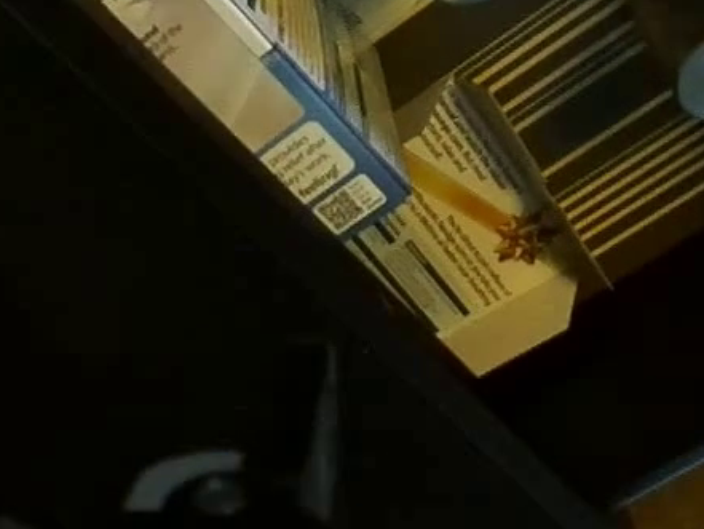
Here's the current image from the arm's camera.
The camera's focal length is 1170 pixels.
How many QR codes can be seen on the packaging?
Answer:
One
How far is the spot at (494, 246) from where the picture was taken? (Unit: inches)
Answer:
25.7 inches
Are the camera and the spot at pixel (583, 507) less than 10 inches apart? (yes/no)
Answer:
No
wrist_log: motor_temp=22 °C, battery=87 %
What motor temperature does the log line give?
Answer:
22 °C
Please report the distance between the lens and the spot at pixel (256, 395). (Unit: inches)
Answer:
18.1 inches
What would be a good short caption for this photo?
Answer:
Printed boxes and a star-shaped bow in dim light
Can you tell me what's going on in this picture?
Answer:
Printed cardboard packaging, including a blue and white box and a pale piece with an orange-gold strip and a star-shaped bow, sits beside a dark edge in dim light.
